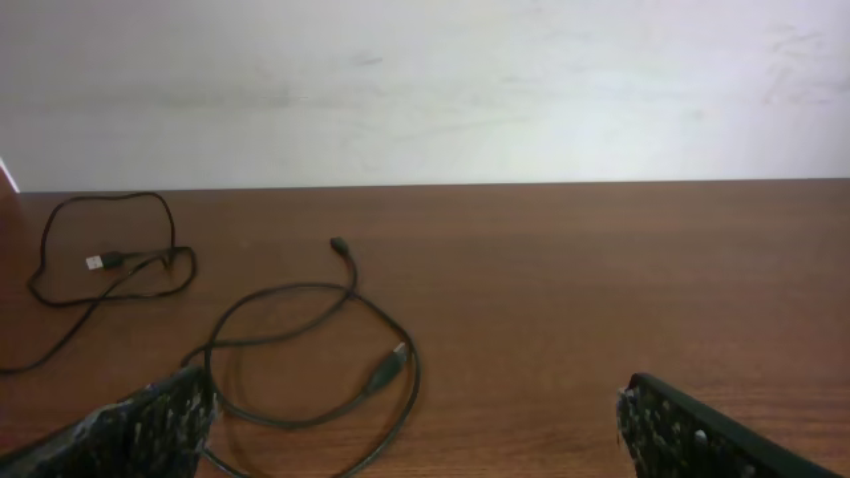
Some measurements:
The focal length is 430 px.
How far to the left or right of where the gripper is pointing is the small plug at (391, 365)?
=> 2.6 centimetres to the left
How much more must the gripper move forward for its fingers to be level with the small plug at (391, 365)?
=> 17.9 centimetres
